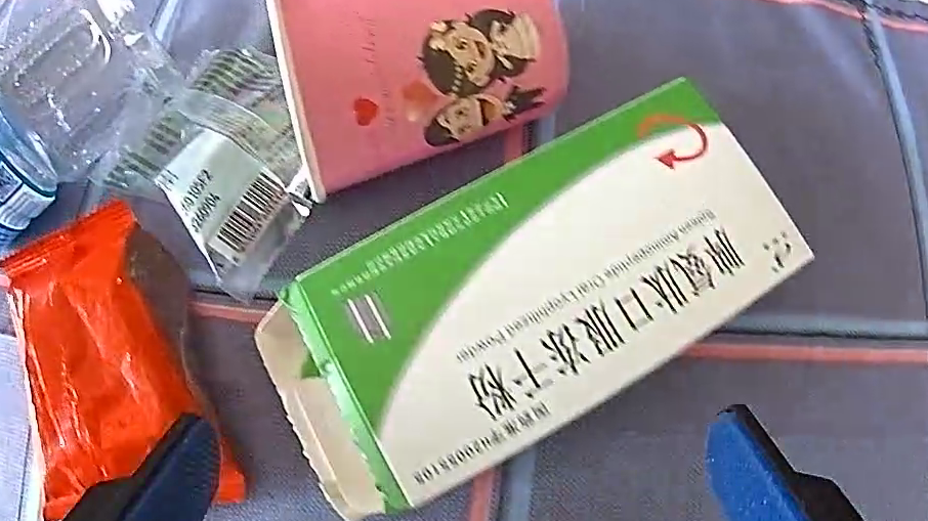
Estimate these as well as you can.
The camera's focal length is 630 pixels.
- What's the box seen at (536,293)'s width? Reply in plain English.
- I'd put it at 7.2 cm.
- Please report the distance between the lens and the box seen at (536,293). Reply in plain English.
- 16.9 cm from the camera.
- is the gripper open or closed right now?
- it's open
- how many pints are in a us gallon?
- 8 pints
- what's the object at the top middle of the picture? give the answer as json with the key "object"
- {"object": "pink paper cup"}
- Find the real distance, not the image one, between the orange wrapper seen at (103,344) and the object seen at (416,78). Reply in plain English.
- Close to 12.6 cm.
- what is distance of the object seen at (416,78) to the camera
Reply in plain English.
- I'd estimate 17.2 cm.
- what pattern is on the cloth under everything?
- crossing stripes, like a plaid
